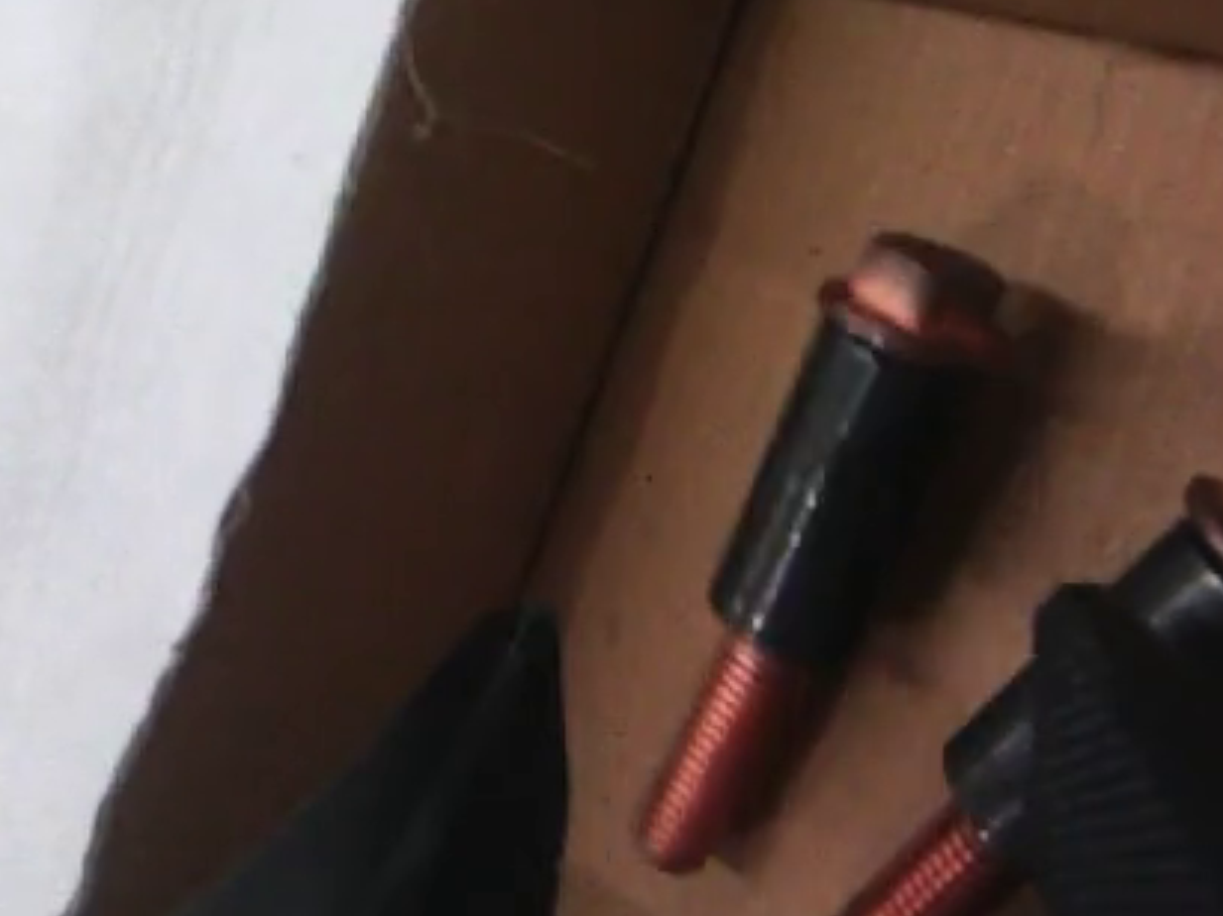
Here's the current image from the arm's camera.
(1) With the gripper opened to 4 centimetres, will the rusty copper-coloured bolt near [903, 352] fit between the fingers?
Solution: Yes.
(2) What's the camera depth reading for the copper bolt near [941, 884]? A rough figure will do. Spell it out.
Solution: Fourteen centimetres.
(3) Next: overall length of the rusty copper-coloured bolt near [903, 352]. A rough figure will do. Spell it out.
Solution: Seven centimetres.
